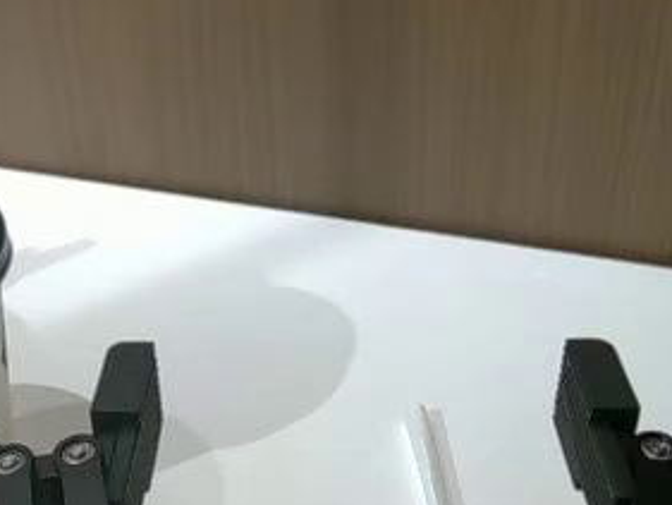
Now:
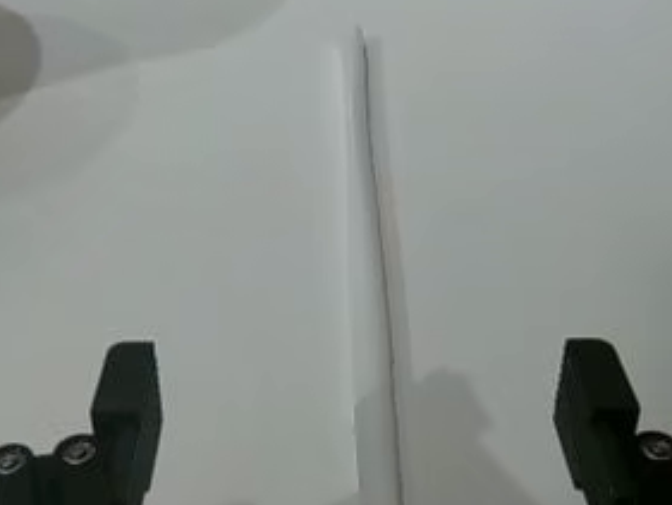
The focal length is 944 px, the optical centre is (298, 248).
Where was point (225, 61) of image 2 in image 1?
[300, 443]
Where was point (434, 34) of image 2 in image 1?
[488, 402]
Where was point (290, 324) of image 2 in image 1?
out of view
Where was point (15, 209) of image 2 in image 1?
out of view
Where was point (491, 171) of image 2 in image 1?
out of view
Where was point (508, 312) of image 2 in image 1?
out of view
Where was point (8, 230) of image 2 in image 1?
out of view
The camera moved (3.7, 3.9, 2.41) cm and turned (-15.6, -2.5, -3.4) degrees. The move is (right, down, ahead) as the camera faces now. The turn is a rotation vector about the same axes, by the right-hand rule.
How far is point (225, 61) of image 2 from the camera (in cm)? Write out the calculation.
Same point in image 1: (300, 443)
Lens distortion: small
Without the rotation = (300, 443) rotated by (15.6, 2.5, 3.4) degrees = (337, 184)
Disparity in y = 184 - 61 = 123 px
Pixels from centre = 184 - 248 = -64 px
Depth = (focal length * move down - pixels from centre * move ahead) / disparity = (944 * 3.9 - (-64) * 2.41) / 123 = (3681.6 - (-154.24)) / 123 = 3835.84 / 123 = 31.2 cm
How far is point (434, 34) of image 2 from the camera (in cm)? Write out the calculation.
Same point in image 1: (488, 402)
Lens distortion: small
Without the rotation = (488, 402) rotated by (15.6, 2.5, 3.4) degrees = (528, 156)
Disparity in y = 156 - 34 = 122 px
Pixels from centre = 156 - 248 = -92 px
Depth = (focal length * move down - pixels from centre * move ahead) / disparity = (944 * 3.9 - (-92) * 2.41) / 122 = (3681.6 - (-221.72)) / 122 = 3903.32 / 122 = 32.0 cm
